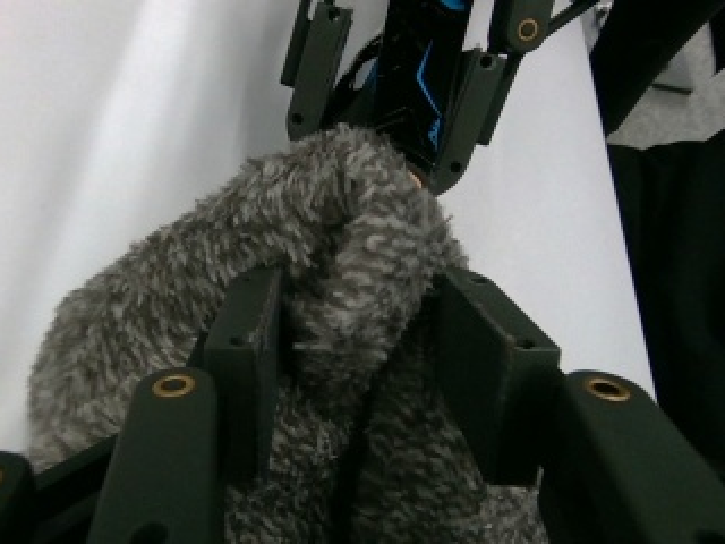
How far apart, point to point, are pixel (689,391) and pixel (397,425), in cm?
Roughly 21.3 centimeters.
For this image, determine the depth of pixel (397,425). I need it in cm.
Roughly 11.3 centimeters.
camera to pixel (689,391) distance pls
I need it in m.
Roughly 0.259 meters.
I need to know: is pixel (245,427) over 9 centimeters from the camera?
Nope.
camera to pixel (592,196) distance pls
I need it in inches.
Roughly 8.5 inches.
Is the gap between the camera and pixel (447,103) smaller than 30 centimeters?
Yep.
